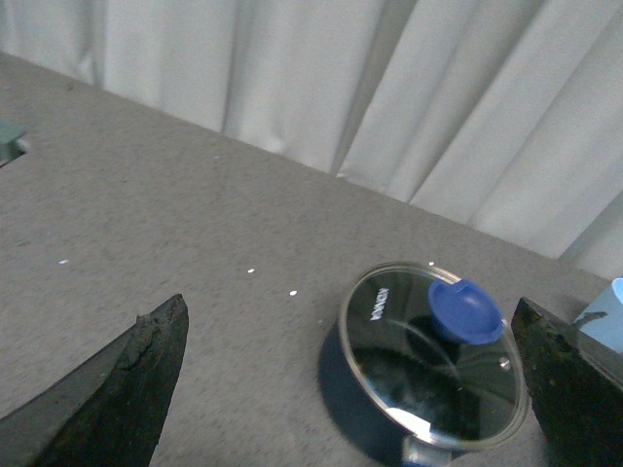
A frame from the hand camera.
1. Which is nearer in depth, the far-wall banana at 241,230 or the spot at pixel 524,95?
No far-wall banana in this image
